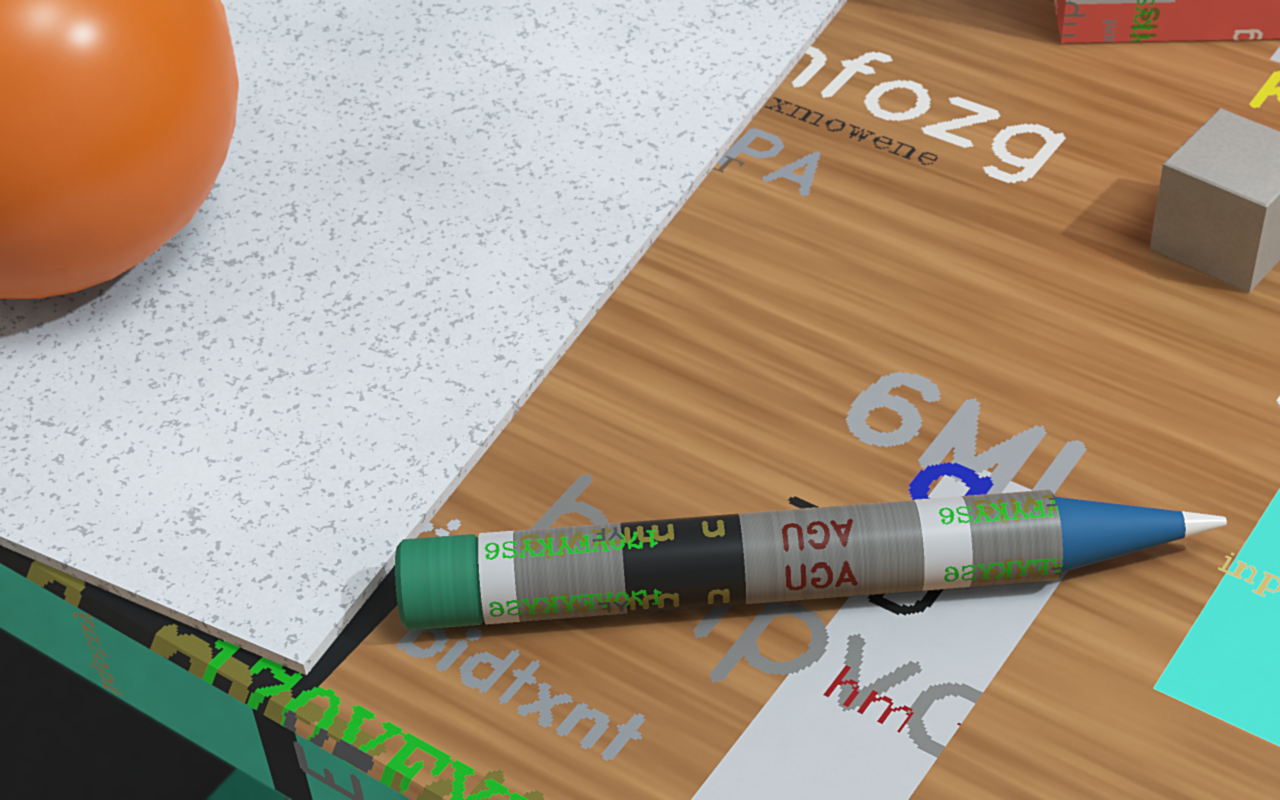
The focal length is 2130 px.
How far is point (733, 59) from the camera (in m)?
0.464
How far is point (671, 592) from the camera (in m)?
0.348
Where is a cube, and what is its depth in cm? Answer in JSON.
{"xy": [1222, 201], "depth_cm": 39.8}
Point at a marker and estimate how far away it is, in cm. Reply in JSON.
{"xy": [769, 556], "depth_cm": 34.7}
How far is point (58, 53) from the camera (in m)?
0.367
